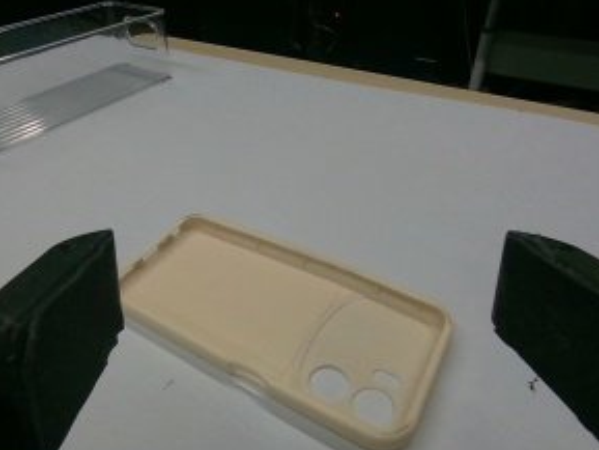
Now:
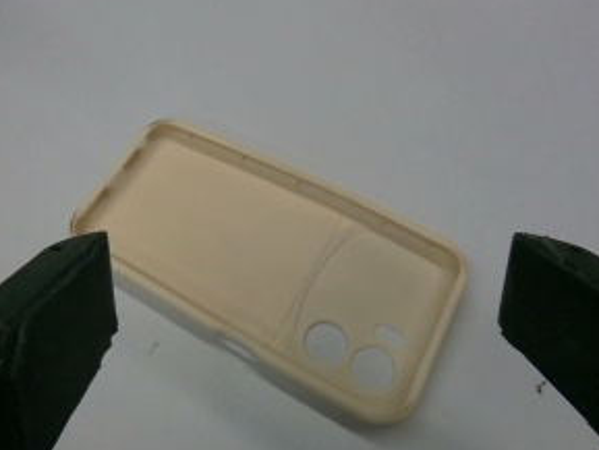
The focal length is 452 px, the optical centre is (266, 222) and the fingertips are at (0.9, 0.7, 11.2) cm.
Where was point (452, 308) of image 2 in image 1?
[441, 354]
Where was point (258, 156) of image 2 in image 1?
[272, 240]
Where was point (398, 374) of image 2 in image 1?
[397, 409]
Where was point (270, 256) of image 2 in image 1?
[280, 313]
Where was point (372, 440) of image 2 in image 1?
out of view
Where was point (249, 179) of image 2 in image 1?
[264, 259]
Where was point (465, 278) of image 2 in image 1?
[450, 329]
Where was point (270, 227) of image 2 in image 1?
[280, 293]
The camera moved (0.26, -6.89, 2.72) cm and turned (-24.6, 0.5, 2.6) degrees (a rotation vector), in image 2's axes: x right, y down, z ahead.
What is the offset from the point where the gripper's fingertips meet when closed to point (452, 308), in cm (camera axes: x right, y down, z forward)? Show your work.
In image 1: (441, 354)
Lens distortion: small
Without the rotation = (441, 354) rotated by (24.6, -0.5, -2.6) degrees = (433, 148)
Parallax in y = 148 - 308 = -160 px
Pixels from centre = 148 - 222 = -74 px
Depth = (focal length * move down - pixels from centre * move ahead) / parallax = (452 * (-6.89) - (-74) * 2.72) / (-160) = (-3114.28 - (-201.28)) / (-160) = -2913 / (-160) = 18.2 cm
Right of the camera = (x - centre x) * depth / focal length = (452 - 266) * 18.2 / 452 = 7.5 cm
Down from the camera = (y - centre y) * depth / focal length = (308 - 222) * 18.2 / 452 = 3.5 cm
From the fingertips = (right, down, depth) - fingertips = (7.5, 3.5, 18.2) - (0.9, 0.7, 11.2) = (6.6, 2.8, 7.0) cm
Would closing now pinch that exact spot? no
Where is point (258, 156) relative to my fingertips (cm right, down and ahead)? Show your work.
In image 1: (272, 240)
Lens distortion: small
Without the rotation = (272, 240) rotated by (24.6, -0.5, -2.6) degrees = (264, 36)
Parallax in y = 36 - 156 = -120 px
Pixels from centre = 36 - 222 = -186 px
Depth = (focal length * move down - pixels from centre * move ahead) / parallax = (452 * (-6.89) - (-186) * 2.72) / (-120) = (-3114.28 - (-505.92)) / (-120) = -2608.36 / (-120) = 21.7 cm
Right of the camera = (x - centre x) * depth / focal length = (258 - 266) * 21.7 / 452 = -0.4 cm
Down from the camera = (y - centre y) * depth / focal length = (156 - 222) * 21.7 / 452 = -3.2 cm
From the fingertips = (right, down, depth) - fingertips = (-0.4, -3.2, 21.7) - (0.9, 0.7, 11.2) = (-1.3, -3.9, 10.5) cm
Would closing now pinch that exact spot? no
